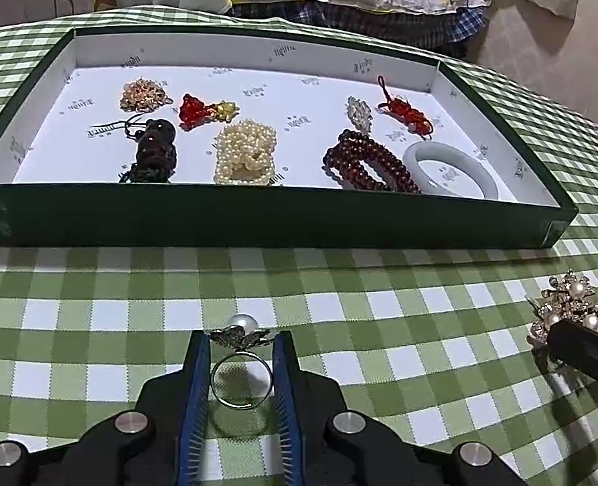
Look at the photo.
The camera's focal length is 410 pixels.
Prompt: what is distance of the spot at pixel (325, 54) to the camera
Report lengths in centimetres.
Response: It's roughly 32.9 centimetres from the lens.

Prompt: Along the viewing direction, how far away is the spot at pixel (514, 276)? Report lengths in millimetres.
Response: Approximately 212 millimetres.

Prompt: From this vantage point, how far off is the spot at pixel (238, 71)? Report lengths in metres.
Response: Maybe 0.313 metres.

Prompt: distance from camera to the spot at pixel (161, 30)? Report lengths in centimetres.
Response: 28.4 centimetres or so.

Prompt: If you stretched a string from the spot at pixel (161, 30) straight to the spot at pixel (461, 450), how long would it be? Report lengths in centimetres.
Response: That's roughly 33.0 centimetres.

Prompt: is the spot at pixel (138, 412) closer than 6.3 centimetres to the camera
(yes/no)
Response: no

